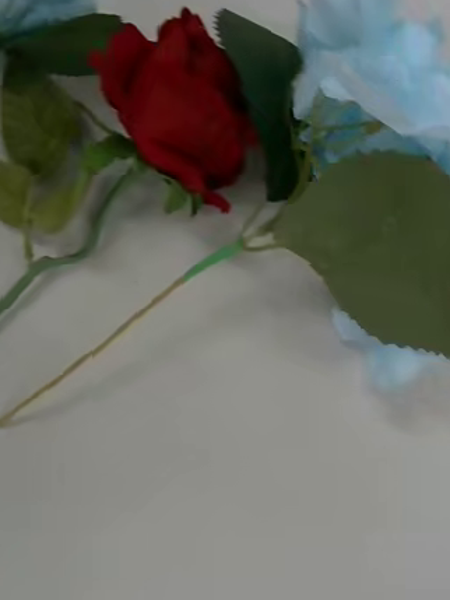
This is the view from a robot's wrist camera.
Query: Estimate the camera's range to the spot at [368, 494]. [centimeters]
Result: 27.7 cm.
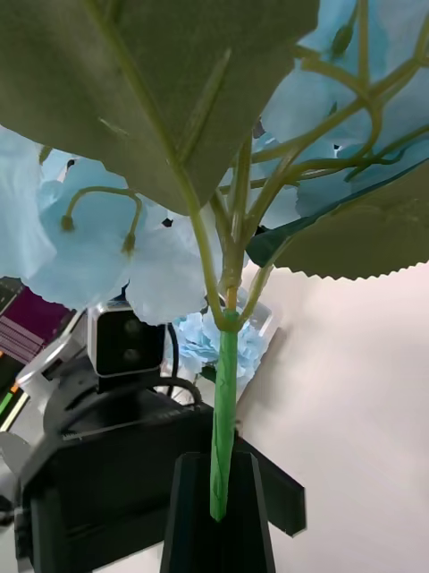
Query: Estimate the camera's range to the spot at [255, 382]. [centimeters]
Result: 58.0 cm.
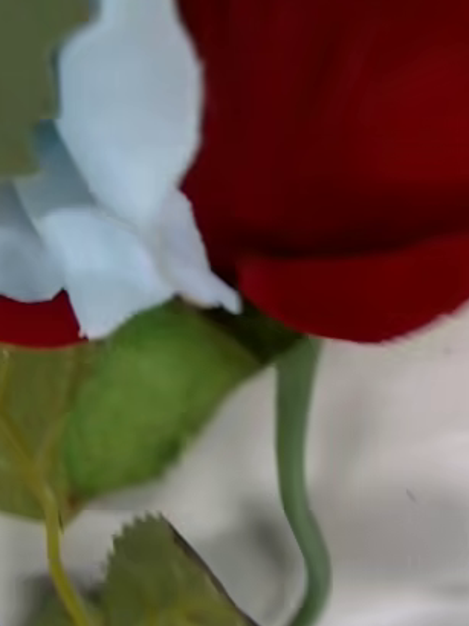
Query: Estimate the camera's range to the spot at [382, 405]. [centimeters]
Result: 10.7 cm.
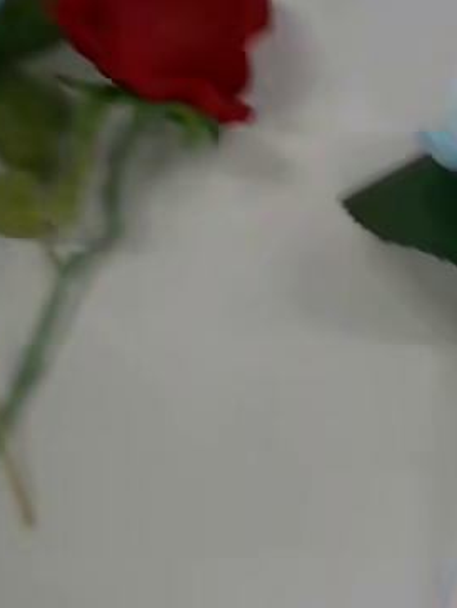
Query: Estimate the camera's range to the spot at [110, 340]. [centimeters]
Result: 30.7 cm.
